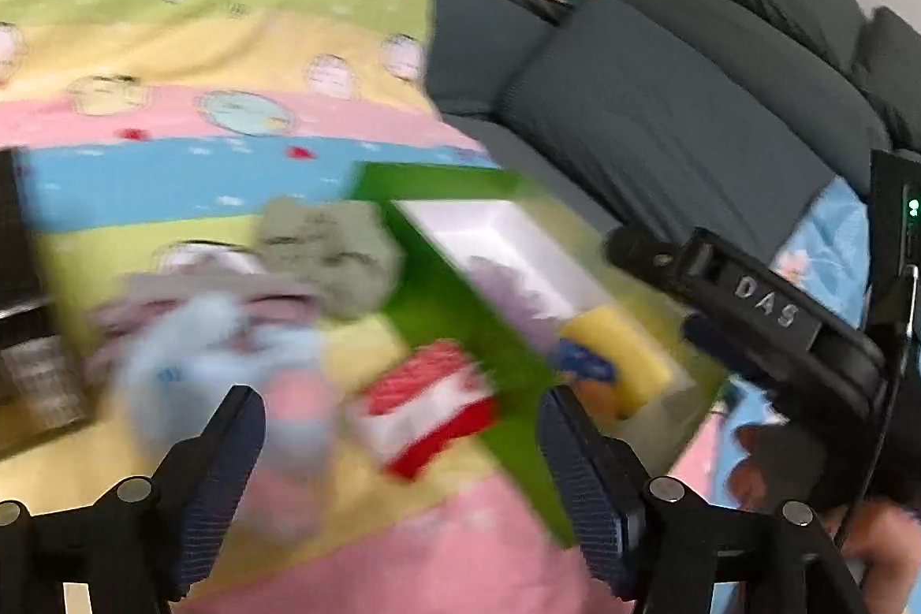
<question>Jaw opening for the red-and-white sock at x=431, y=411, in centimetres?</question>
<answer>About 4.8 cm</answer>
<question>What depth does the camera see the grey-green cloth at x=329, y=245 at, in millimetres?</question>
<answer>About 294 mm</answer>
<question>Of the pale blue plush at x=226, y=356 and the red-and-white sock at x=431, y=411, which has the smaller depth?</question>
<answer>The pale blue plush</answer>
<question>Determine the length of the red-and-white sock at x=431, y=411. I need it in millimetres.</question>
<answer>About 70 mm</answer>
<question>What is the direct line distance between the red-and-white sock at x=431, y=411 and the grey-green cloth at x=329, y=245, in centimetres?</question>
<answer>About 12.0 cm</answer>
